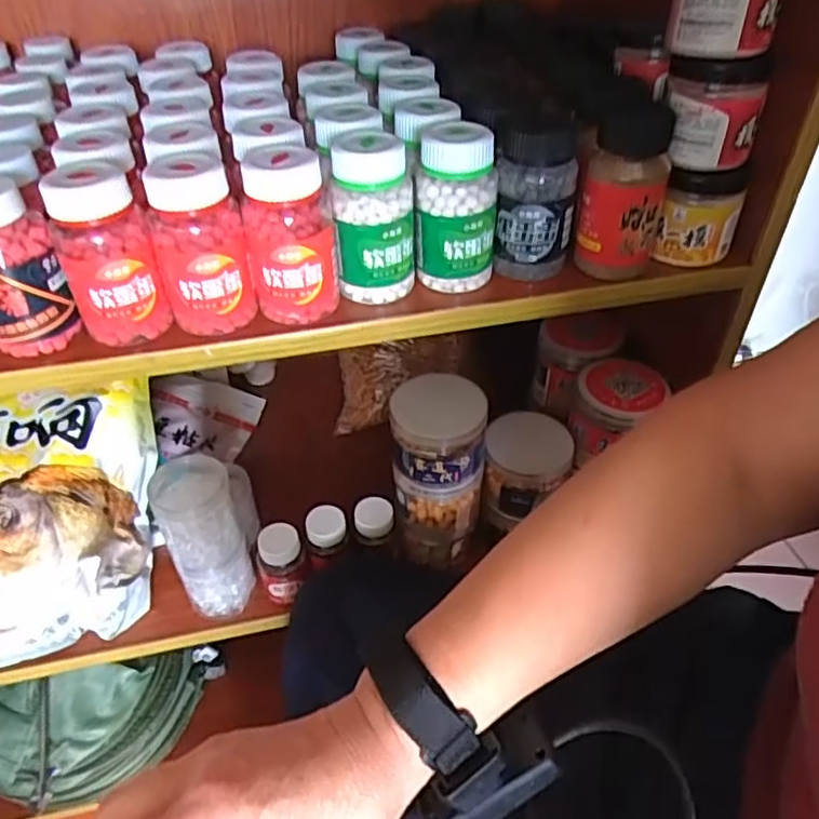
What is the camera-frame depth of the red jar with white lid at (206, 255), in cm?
41.0
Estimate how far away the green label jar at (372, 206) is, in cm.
43.1
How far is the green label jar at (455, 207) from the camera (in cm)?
43.9
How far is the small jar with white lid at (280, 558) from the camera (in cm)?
61.9
